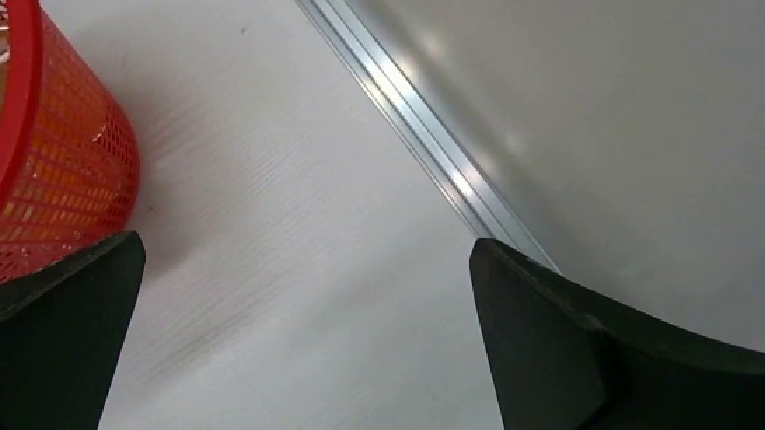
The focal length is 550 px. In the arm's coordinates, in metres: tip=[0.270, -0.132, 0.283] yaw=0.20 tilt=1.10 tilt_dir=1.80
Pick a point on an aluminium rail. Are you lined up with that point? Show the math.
Aluminium rail: at (440, 161)
Going straight down, the gripper lands at: (343, 288)
Error right in the image ≈ 0.076 m
Error up in the image ≈ 0.099 m
Image right, in the arm's axes = (cos(yaw), sin(yaw)) = (cos(0.20), sin(0.20)) = (0.980, 0.199)
Image up, in the arm's axes = (-sin(yaw), cos(yaw)) = (-0.199, 0.980)
Move = error right × image right + error up × image up = 0.076 × (0.980, 0.199) + 0.099 × (-0.199, 0.980) = (0.055, 0.112) m
New position = tip + move = (0.270, -0.132) + (0.055, 0.112) = (0.325, -0.020) m
Length of the move = √(0.055² + 0.112²) = 0.125 m
Lined up (within 0.02 m)? 0.125 ≥ 0.02, so no
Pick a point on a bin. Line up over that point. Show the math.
Bin: at (48, 168)
Going straight down, the gripper lands at: (343, 288)
Error right in the image ≈ -0.144 m
Error up in the image ≈ 0.054 m
Image right, in the arm's axes = (cos(yaw), sin(yaw)) = (cos(0.20), sin(0.20)) = (0.980, 0.199)
Image up, in the arm's axes = (-sin(yaw), cos(yaw)) = (-0.199, 0.980)
Move = error right × image right + error up × image up = -0.144 × (0.980, 0.199) + 0.054 × (-0.199, 0.980) = (-0.152, 0.024) m
New position = tip + move = (0.270, -0.132) + (-0.152, 0.024) = (0.118, -0.108) m
Length of the move = √((-0.152)² + 0.024²) = 0.154 m
Lined up before the move (within 0.02 m)? 0.154 ≥ 0.02, so no
